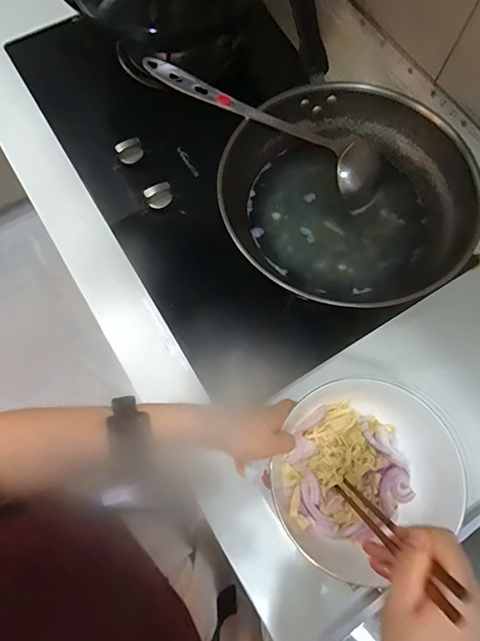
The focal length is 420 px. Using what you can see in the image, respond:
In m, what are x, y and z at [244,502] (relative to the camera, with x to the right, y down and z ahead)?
(0.005, 0.218, 0.503)

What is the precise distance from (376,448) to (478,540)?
0.158 metres

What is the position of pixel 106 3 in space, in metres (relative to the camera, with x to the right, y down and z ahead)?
(-0.227, -0.537, 0.711)

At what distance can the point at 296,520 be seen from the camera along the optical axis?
457 millimetres

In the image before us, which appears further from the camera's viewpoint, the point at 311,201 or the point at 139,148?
the point at 139,148

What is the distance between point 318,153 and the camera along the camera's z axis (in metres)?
0.581

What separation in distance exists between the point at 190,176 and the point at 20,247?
3.626 feet

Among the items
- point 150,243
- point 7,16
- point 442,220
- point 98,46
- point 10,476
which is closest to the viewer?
point 10,476

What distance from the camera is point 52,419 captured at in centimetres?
35.0

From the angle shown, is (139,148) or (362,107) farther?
(139,148)

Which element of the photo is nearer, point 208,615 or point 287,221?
point 208,615

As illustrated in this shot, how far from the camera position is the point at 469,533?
49.3 centimetres

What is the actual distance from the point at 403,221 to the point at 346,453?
12.12 inches

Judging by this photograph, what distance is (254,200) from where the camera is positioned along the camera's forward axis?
21.99 inches

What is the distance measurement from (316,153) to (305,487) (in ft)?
1.425

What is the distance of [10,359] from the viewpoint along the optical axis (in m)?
1.387

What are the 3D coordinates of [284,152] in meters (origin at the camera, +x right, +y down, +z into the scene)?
(0.062, -0.231, 0.579)

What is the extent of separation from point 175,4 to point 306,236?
43.1 centimetres

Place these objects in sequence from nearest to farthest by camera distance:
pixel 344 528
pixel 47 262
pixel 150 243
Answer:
pixel 344 528
pixel 150 243
pixel 47 262

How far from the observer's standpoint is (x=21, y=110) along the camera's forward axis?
127.3 cm

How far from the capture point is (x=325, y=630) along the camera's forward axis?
1.545 feet

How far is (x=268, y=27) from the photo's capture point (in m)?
0.702

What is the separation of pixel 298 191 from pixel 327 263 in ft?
0.358
